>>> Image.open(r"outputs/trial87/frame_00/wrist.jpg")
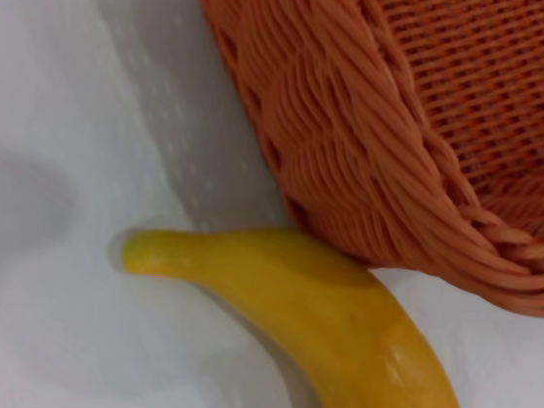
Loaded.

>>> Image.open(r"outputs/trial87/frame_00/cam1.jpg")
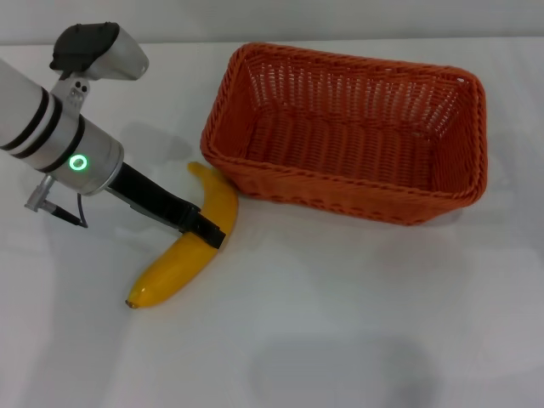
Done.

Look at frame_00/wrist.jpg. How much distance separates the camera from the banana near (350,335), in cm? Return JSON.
{"result_cm": 17.5}
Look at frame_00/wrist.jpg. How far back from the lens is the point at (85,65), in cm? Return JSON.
{"result_cm": 20.3}
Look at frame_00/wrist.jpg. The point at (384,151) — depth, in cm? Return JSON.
{"result_cm": 12.9}
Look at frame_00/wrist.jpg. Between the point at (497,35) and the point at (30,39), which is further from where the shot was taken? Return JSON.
{"result": "point at (497,35)"}
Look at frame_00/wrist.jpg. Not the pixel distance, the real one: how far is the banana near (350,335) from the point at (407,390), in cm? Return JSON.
{"result_cm": 2.2}
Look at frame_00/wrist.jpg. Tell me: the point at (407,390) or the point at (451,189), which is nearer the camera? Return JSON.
{"result": "point at (451,189)"}
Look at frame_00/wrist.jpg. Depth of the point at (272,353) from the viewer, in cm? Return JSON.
{"result_cm": 20.0}
